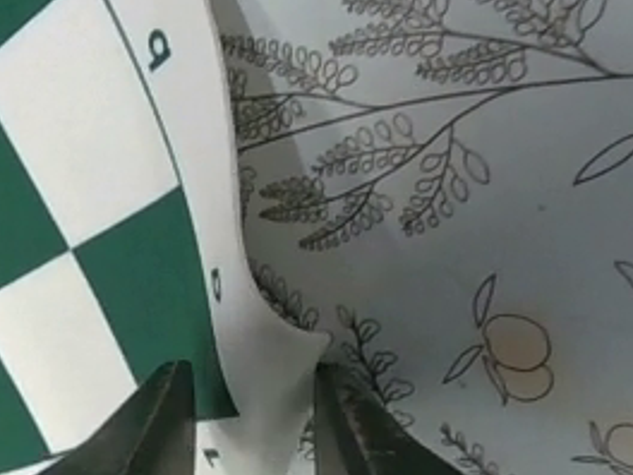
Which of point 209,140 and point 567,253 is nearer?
point 567,253

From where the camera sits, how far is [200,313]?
15.9 cm

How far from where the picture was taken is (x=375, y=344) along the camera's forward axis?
0.145 m

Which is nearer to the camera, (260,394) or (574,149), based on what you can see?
(574,149)

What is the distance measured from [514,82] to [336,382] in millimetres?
48

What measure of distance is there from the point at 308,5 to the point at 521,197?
3.9cm

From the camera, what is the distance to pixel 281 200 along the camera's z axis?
14.5cm

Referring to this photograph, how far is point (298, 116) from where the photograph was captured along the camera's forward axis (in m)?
0.138

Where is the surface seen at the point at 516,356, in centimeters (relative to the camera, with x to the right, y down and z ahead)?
(2.8, 1.7, 13.3)

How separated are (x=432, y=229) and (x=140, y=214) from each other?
2.11 inches

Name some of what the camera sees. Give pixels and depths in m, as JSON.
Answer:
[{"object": "board", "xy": [274, 337], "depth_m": 0.149}]

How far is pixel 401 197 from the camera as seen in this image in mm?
134

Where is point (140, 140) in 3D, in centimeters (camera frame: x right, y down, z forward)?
(-2.9, -1.6, 15.4)

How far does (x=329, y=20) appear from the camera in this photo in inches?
5.15

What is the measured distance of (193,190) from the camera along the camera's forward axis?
0.493 ft

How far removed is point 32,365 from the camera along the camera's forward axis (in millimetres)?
191

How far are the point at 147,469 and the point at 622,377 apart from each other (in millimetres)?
65

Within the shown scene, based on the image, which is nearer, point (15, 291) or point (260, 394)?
point (260, 394)
